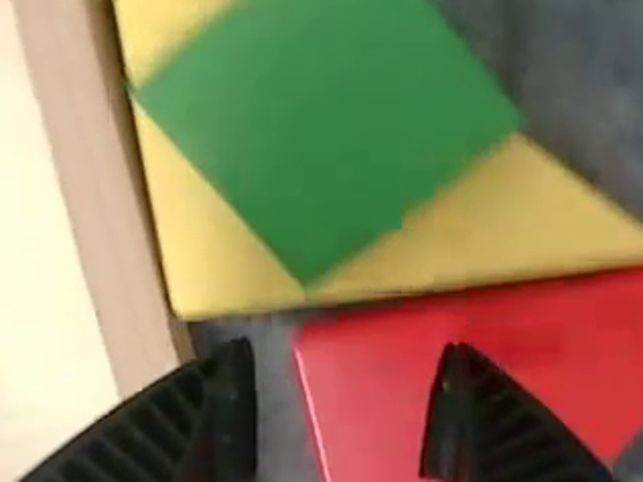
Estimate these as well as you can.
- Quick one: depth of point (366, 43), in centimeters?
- 11.3 cm.
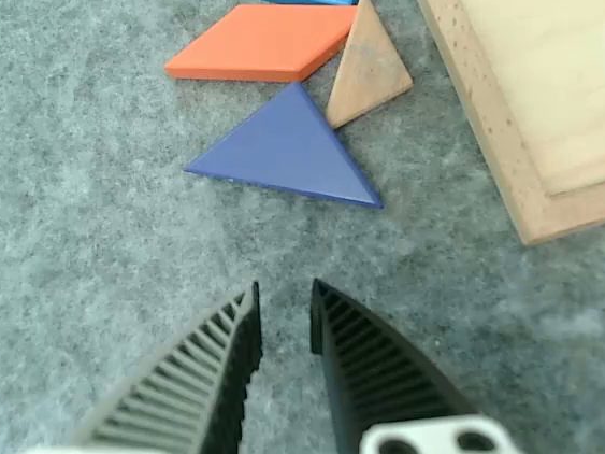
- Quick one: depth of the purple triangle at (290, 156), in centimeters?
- 15.4 cm.
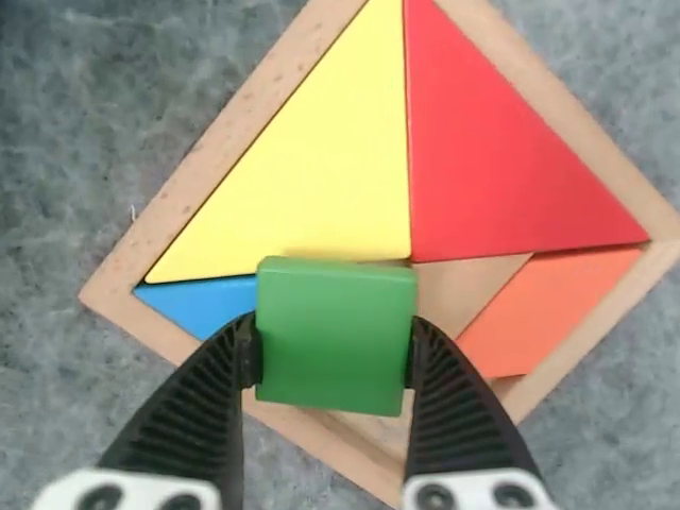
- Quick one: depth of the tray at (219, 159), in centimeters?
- 11.9 cm.
